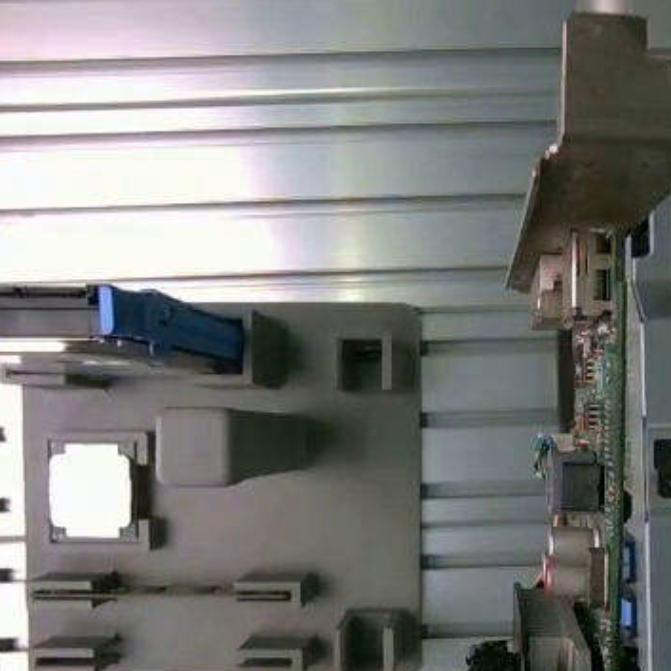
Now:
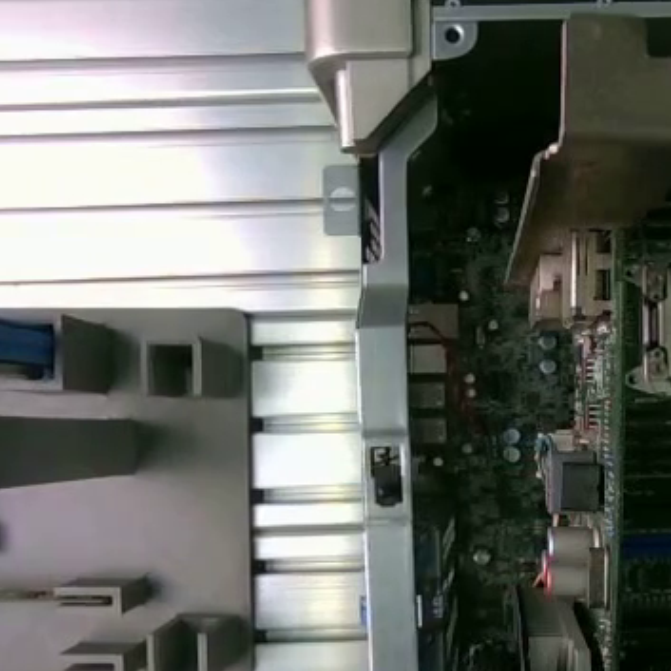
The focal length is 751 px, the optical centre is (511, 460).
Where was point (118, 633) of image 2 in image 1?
[289, 628]
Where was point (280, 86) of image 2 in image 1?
[453, 81]
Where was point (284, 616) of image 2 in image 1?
[451, 612]
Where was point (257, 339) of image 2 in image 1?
[427, 334]
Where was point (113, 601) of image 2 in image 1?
[291, 596]
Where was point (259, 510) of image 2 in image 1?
[428, 505]
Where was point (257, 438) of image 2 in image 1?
[426, 433]
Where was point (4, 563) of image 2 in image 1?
[173, 558]
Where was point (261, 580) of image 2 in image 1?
[429, 575]
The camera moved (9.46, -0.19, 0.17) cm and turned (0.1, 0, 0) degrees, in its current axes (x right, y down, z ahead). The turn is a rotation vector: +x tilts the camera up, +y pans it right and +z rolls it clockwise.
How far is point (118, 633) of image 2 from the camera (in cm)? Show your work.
Same point in image 1: (289, 628)
Lens distortion: small
With the camera's turn undone = (289, 628) rotated by (-0.1, 0, 0) degrees = (289, 629)
Parallax in x = 289 - 118 = 171 px
Pixels from centre = 289 - 511 = -222 px
Depth = (focal length * move right - pixels from centre * move ahead) / parallax = (751 * 9.46 - (-222) * 0.17) / 171 = (7104.46 - (-37.74)) / 171 = 7142.2 / 171 = 41.8 cm
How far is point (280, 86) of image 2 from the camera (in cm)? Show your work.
Same point in image 1: (453, 81)
Lens distortion: small
With the camera's turn undone = (453, 81) rotated by (-0.1, 0, 0) degrees = (453, 83)
Parallax in x = 453 - 280 = 173 px
Pixels from centre = 453 - 511 = -58 px
Depth = (focal length * move right - pixels from centre * move ahead) / parallax = (751 * 9.46 - (-58) * 0.17) / 173 = (7104.46 - (-9.86)) / 173 = 7114.32 / 173 = 41.1 cm
